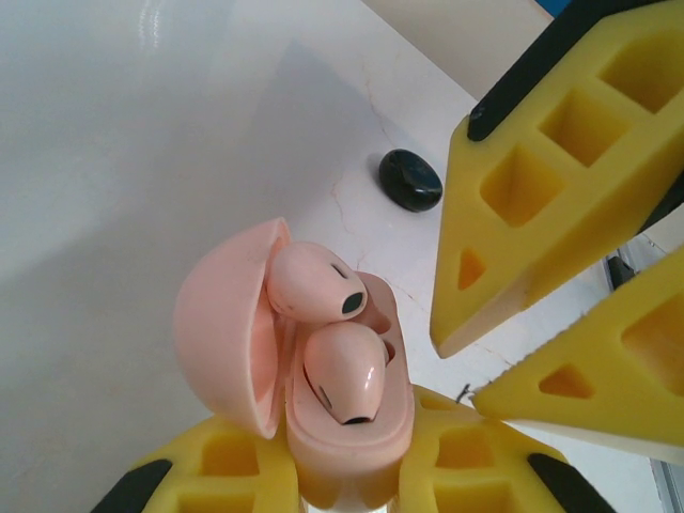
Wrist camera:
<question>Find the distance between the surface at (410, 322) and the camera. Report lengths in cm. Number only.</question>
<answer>22.0</answer>
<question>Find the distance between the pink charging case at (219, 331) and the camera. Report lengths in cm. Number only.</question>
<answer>5.9</answer>
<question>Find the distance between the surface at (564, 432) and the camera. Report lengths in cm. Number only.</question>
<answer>6.2</answer>
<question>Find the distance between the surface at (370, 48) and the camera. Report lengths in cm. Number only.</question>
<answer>45.8</answer>
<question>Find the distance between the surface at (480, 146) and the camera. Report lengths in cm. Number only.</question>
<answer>7.2</answer>
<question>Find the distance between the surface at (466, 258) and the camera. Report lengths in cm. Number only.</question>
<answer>7.1</answer>
